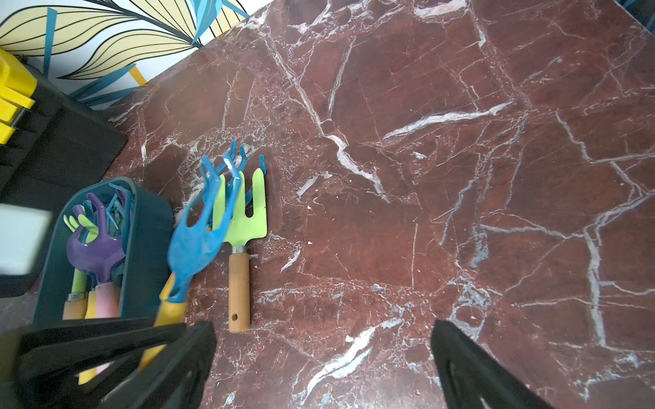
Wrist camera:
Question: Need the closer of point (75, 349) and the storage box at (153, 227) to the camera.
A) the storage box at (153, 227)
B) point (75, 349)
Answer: B

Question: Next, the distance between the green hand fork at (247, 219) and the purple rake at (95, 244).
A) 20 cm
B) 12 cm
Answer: A

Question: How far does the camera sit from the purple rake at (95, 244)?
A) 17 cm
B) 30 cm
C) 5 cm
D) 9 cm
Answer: B

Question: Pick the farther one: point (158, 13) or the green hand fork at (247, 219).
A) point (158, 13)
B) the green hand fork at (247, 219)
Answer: A

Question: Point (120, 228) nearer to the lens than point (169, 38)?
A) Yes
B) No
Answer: A

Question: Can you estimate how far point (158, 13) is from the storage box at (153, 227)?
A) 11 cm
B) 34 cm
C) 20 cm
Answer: B

